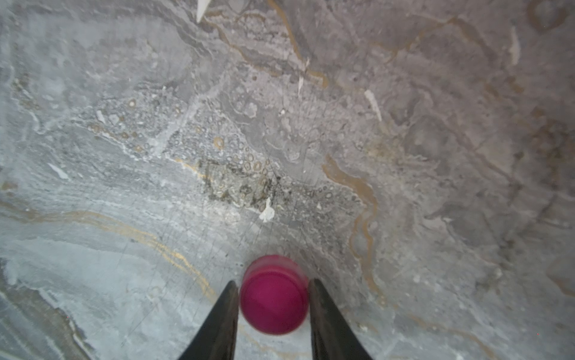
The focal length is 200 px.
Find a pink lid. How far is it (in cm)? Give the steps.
Pixel: (274, 283)
Edges: (240, 294), (307, 294)
Size in pixels = 307 - 240 = 67 px
True size ≈ 3.0 cm
Depth = focal length · true size / size in pixels = 200 · 3.0 / 67 = 9.0 cm
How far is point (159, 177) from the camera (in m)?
0.098
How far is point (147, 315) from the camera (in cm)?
11.1
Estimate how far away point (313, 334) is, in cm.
8.8
